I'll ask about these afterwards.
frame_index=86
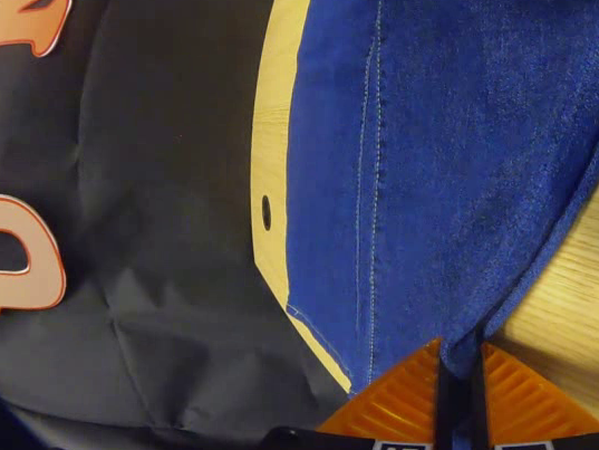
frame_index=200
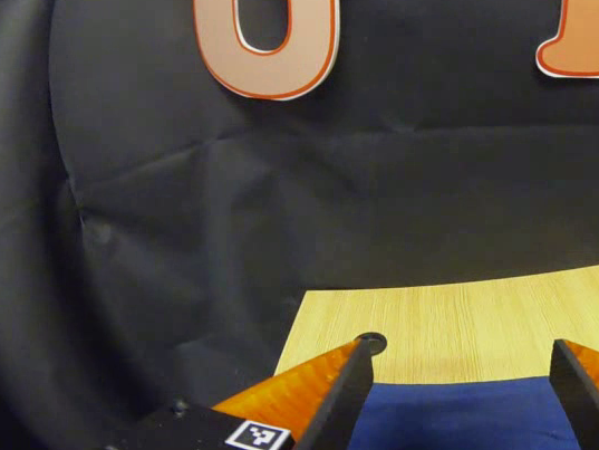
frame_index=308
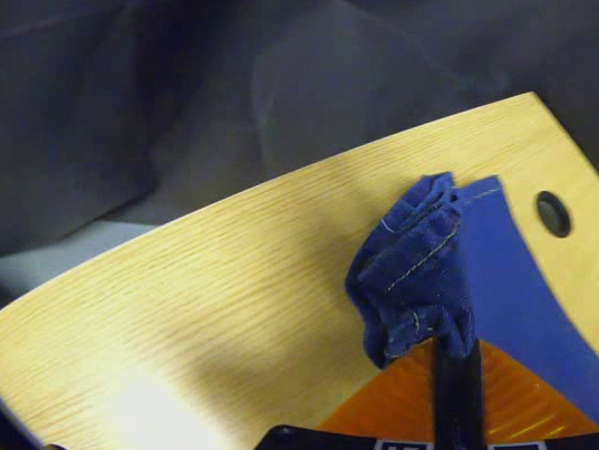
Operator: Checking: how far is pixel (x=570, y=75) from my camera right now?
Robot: About 11.5 inches from the camera.
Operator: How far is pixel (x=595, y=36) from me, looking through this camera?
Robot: 9.3 inches, roughly.
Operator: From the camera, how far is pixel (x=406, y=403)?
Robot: Depth: 3.4 inches.
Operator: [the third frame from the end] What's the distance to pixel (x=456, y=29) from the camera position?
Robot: About 4.3 inches.
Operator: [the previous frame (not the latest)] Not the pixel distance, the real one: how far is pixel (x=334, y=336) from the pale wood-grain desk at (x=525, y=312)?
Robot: They're about 11.2 inches apart.
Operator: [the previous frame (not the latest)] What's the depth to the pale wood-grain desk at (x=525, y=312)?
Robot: I'd say 16.2 inches.
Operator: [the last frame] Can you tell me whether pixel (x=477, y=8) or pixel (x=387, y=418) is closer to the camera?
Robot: Pretty sure it's pixel (x=387, y=418).
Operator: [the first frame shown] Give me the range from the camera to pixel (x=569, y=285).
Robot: That's 3.4 inches.
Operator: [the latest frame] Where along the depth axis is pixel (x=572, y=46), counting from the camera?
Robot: Roughly 10.5 inches.
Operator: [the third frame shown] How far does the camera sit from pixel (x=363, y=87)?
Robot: Roughly 18.6 inches from the viewpoint.
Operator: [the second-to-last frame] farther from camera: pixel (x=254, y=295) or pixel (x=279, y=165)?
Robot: Pixel (x=254, y=295), by depth.
